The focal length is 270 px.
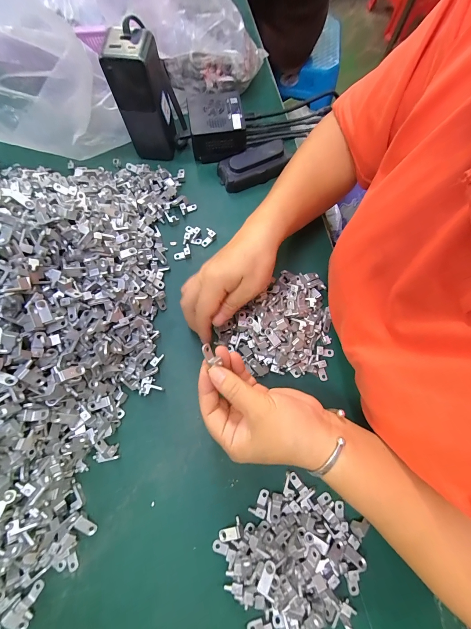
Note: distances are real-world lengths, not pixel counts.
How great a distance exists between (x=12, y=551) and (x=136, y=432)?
0.129 m

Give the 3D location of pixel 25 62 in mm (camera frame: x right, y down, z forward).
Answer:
(-267, -319, 338)

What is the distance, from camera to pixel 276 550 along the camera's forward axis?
248 mm

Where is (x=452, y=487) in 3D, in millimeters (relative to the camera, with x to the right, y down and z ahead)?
(147, 118, 181)

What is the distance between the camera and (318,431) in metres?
0.205

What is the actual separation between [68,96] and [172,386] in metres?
0.407

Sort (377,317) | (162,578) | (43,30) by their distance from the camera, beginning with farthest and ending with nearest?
1. (43,30)
2. (162,578)
3. (377,317)

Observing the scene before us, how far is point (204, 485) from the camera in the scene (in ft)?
0.933

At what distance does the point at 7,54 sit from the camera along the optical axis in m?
0.325

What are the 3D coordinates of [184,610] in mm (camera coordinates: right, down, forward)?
(-48, 281, 253)

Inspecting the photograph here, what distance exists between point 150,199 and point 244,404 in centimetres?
31.1

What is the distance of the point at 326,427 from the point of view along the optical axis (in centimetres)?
21.3

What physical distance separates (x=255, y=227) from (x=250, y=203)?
138 millimetres

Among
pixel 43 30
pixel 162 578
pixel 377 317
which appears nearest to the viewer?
pixel 377 317

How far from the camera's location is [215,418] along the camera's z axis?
226 mm

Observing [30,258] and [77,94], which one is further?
[77,94]

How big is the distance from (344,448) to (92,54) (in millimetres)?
537

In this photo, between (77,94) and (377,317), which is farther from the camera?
(77,94)

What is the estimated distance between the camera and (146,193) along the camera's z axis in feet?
1.240

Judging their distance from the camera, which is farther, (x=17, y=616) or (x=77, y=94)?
(x=77, y=94)

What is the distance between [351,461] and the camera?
201 mm

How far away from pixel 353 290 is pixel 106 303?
254 mm

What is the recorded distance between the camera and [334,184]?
30.1 cm
